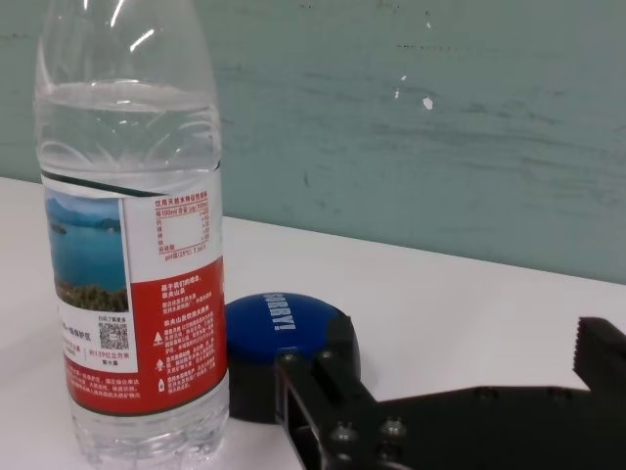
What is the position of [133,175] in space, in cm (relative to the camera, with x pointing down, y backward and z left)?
(-2.2, -19.5, 6.2)

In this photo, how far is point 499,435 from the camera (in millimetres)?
109

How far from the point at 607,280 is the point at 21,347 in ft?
1.359

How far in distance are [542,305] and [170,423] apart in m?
0.285

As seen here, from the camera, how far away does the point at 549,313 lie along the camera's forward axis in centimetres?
40.7

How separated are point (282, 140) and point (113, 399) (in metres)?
0.354

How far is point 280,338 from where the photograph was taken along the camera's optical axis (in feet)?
0.929

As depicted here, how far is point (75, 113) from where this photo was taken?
0.188 metres

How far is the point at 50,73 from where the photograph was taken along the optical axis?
0.198 metres

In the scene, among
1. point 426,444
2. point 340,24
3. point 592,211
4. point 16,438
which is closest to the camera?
point 426,444

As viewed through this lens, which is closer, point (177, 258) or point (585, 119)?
point (177, 258)

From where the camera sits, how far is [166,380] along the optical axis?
0.223 metres

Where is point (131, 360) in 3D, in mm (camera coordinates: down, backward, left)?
(42, -215, 69)

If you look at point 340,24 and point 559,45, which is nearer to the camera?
point 559,45

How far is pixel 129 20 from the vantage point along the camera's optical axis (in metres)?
0.191

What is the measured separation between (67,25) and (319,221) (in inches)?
14.47

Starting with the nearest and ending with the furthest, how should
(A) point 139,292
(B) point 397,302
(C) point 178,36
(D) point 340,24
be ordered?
(A) point 139,292
(B) point 397,302
(D) point 340,24
(C) point 178,36

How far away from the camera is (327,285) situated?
43.7cm

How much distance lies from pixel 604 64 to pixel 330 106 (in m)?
0.212

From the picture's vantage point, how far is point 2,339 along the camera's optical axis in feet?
1.148

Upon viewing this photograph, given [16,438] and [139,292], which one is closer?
[139,292]

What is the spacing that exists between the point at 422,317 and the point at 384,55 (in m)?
0.218

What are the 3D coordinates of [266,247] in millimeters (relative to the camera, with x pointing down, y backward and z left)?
(3, -507, 48)
